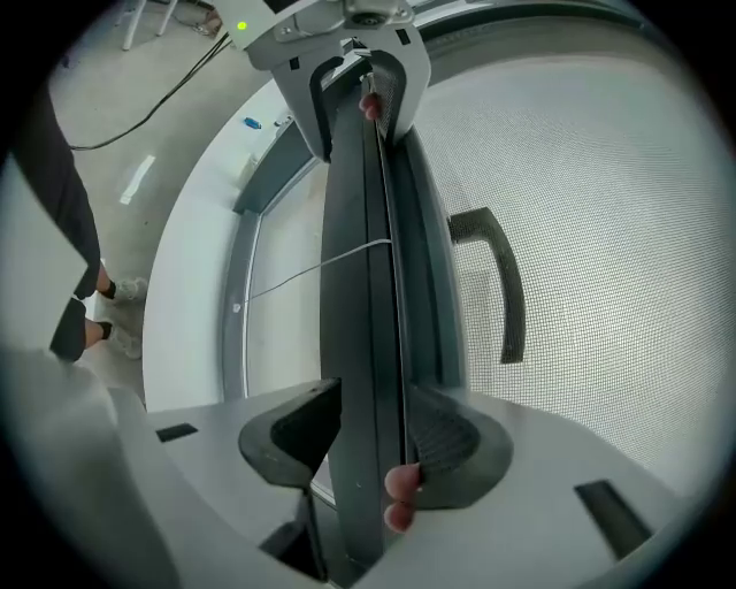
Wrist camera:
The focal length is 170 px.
**Are the camera and the spot at pixel x=254, y=223 separated by more than 1.3m? Write 1 for yes and 0 for no.**
0

**How far is it from the spot at pixel x=225, y=290 over to the spot at pixel x=254, y=223? Reply in plain English.**
About 0.274m.

**Please report the distance between the lens and the spot at pixel x=225, y=380. Reply in plain English.**
Somewhere near 0.449m.

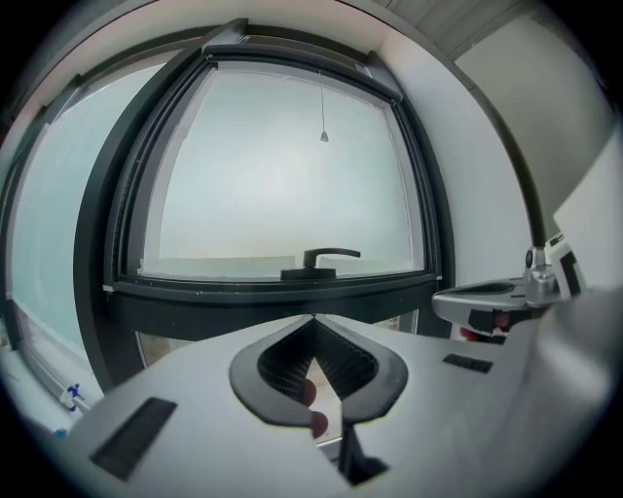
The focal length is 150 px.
**Are the camera and the spot at pixel x=208, y=174 separated by more than 0.14m? Write 1 for yes and 0 for no.**
1

**How far is it from the spot at pixel x=387, y=214 over to the spot at pixel x=424, y=259? Reply in plain English.**
About 0.199m.

**Please report the distance between the lens and the spot at pixel x=424, y=259. Reply in plain English.**
Somewhere near 0.419m.

